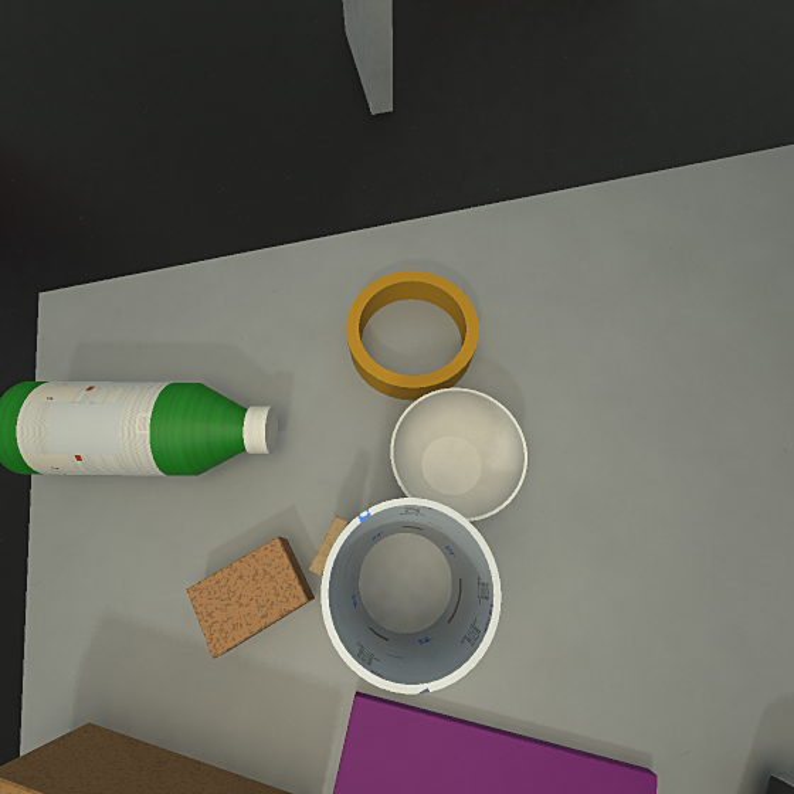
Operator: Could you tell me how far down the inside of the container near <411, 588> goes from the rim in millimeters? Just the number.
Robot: 117
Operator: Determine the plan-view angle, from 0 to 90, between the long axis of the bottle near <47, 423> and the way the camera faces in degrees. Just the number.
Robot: 89
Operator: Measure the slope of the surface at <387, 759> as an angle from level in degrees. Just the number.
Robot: 0
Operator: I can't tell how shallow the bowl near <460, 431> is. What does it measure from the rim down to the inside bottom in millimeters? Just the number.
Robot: 38
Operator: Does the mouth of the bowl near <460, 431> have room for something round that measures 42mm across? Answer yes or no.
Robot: yes
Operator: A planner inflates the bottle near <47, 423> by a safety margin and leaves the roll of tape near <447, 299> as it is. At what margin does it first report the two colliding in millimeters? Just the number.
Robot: 63
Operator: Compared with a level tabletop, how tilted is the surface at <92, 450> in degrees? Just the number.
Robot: 43
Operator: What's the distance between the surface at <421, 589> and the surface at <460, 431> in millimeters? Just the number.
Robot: 103
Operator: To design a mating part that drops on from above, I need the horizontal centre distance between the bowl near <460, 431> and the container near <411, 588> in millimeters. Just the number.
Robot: 79
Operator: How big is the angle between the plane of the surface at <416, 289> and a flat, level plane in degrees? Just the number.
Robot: 90
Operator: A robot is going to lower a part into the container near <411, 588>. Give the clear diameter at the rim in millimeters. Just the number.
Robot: 62
